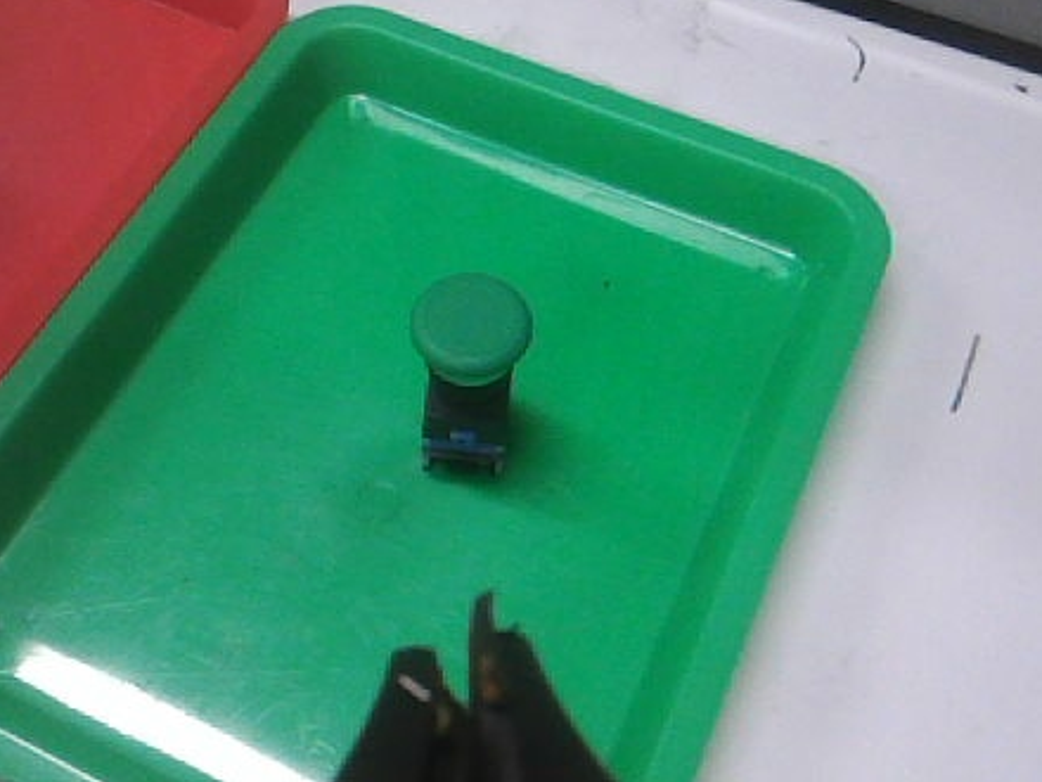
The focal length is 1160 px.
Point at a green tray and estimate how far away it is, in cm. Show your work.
Position in the image: (143, 598)
Endpoints: (31, 350), (750, 618)
Size in pixels = √((750 - 31)² + (618 - 350)²) = 767 px
Physical size ≈ 25.7 cm
Distance from the camera = focal length × physical size / size in pixels = 1160 × 25.7 / 767 = 38.9 cm
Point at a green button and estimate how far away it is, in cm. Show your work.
Position in the image: (474, 323)
Endpoints: (429, 368), (510, 288)
Size in pixels = √((510 - 429)² + (368 - 288)²) = 114 px
Physical size ≈ 3.7 cm
Distance from the camera = focal length × physical size / size in pixels = 1160 × 3.7 / 114 = 37.6 cm
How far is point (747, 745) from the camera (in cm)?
37.1
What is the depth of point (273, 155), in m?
0.480
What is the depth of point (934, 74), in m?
0.520
